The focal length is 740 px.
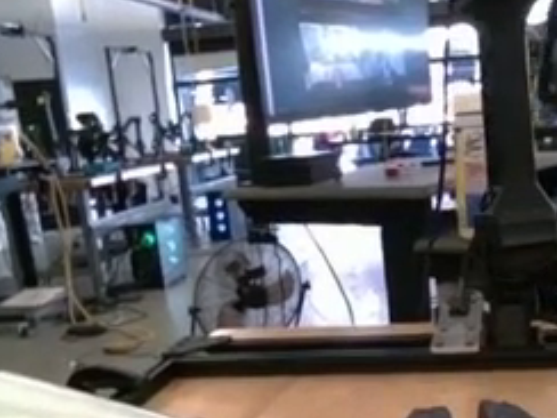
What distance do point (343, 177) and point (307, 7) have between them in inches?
12.18

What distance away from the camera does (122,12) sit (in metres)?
5.34

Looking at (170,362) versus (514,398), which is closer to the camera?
(514,398)

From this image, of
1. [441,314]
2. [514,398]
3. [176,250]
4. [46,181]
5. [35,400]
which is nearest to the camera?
[35,400]

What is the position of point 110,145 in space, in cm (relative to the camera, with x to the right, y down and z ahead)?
(-100.3, -37.5, 480.9)

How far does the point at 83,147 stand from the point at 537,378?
4.24 metres

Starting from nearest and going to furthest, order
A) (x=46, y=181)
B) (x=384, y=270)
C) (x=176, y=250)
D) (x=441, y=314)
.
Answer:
(x=441, y=314) < (x=384, y=270) < (x=46, y=181) < (x=176, y=250)

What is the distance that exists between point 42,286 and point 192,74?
66.43 inches

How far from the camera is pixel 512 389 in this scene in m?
0.67

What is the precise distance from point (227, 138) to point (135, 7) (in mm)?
1114

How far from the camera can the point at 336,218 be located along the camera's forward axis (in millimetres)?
1295

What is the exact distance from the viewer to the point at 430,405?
2.187 feet

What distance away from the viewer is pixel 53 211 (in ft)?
14.82

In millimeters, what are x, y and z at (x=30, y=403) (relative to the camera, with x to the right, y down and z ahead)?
(-104, 83, 325)

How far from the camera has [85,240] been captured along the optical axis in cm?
454.3

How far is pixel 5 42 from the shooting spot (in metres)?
4.86

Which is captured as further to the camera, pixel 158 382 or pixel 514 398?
pixel 158 382

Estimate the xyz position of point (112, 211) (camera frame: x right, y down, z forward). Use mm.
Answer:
(-985, 29, 4730)

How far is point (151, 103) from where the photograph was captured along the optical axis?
524.6cm

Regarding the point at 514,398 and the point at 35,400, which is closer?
the point at 35,400

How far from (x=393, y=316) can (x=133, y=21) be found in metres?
4.53

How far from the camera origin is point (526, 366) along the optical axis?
72.2 cm

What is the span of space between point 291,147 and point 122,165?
3442 mm
